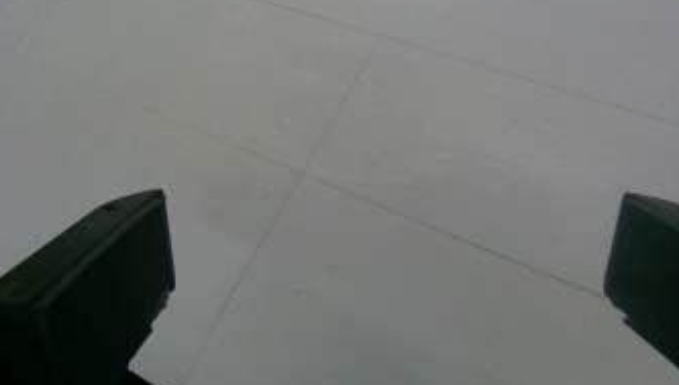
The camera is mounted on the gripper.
Please report the distance between the lens and the surface at column 357, row 37. around 0.246 m
Could you check if the surface at column 531, row 322 is closer to the camera than 0.1 m? Reply YES or NO. NO
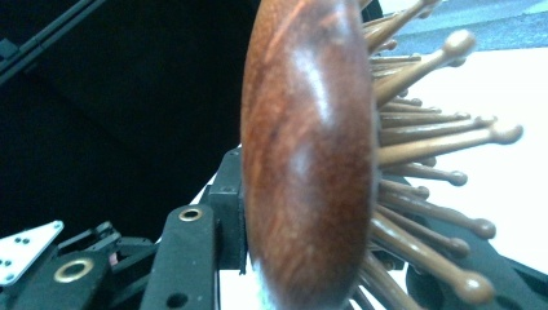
Please report the distance between the lens and the surface at column 70, row 57. around 0.888 m
Could you check if the surface at column 158, row 145 is closer to the camera than 0.5 m? Reply YES or NO. NO
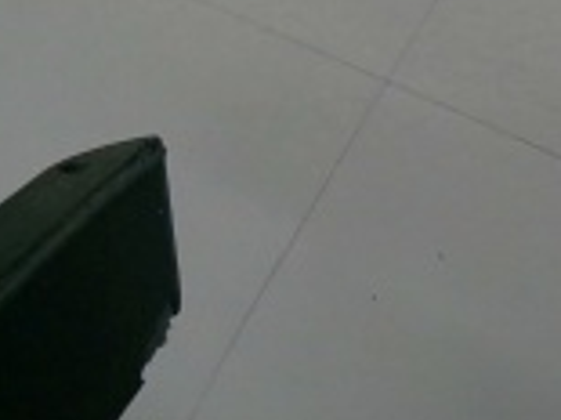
Please report the distance between the lens and the surface at column 302, row 389. around 0.191 m
Could you check if the surface at column 139, row 41 is closer to the camera than 0.6 m? Reply YES or NO. YES
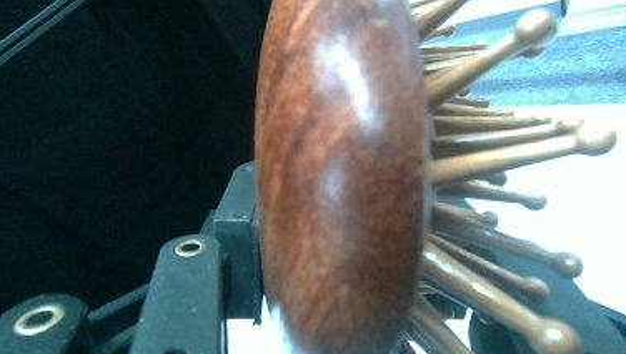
Please report the distance between the lens and the surface at column 175, row 49. around 1.180 m
Could you check if the surface at column 114, row 268 is closer to the camera than 0.66 m? Reply YES or NO. NO
